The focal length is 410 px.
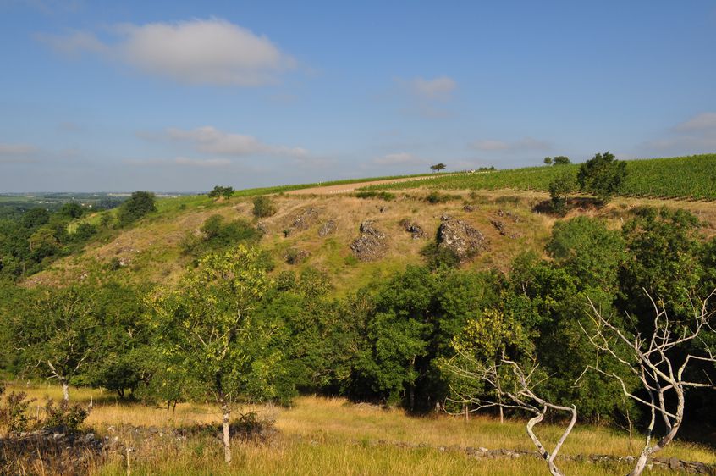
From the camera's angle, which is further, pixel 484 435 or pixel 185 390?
pixel 484 435

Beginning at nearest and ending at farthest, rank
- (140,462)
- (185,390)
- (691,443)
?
(140,462)
(185,390)
(691,443)

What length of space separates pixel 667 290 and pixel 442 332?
15664 mm

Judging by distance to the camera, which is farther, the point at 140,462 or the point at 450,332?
the point at 450,332

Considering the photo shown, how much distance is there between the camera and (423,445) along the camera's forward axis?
52.5 feet

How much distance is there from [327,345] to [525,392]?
29383 millimetres

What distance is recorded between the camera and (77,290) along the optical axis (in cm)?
3203

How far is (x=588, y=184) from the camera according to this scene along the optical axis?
6431cm

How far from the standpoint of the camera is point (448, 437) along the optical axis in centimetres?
2083

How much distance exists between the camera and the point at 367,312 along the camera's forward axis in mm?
35938

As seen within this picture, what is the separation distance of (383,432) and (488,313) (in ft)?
29.2

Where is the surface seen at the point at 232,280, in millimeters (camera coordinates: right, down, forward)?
(-3760, 1279, 12266)

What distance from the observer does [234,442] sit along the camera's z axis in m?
13.1

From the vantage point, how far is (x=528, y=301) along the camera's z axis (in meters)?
29.9

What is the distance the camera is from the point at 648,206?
184 ft

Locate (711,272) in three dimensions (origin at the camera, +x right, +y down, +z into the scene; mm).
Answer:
(22070, 2141, 25609)

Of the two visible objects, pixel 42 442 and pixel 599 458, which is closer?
pixel 42 442

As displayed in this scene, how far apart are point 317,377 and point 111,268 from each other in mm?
57669

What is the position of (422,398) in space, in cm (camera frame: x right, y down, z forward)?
(554, 1372, 3506)

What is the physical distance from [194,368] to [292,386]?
20.1 meters

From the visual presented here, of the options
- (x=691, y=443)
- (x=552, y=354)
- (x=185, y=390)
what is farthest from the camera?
(x=552, y=354)

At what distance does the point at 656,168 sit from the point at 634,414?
71.2 metres

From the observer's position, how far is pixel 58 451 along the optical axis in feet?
38.1
